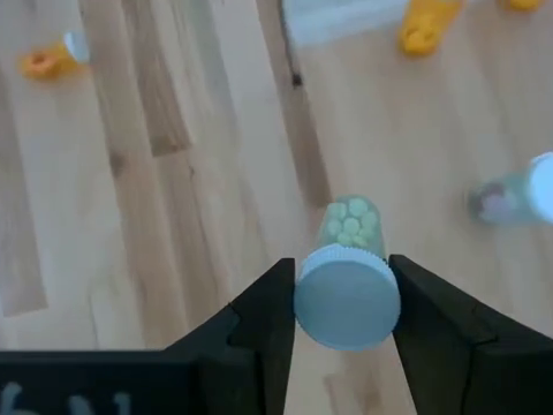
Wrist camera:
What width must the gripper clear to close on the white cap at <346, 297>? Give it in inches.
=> About 1.0 in.
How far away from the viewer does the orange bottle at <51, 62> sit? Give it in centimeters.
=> About 35.7 cm.
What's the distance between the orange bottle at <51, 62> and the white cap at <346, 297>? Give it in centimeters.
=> About 40.5 cm.
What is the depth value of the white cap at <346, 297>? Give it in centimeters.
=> About 8.8 cm.
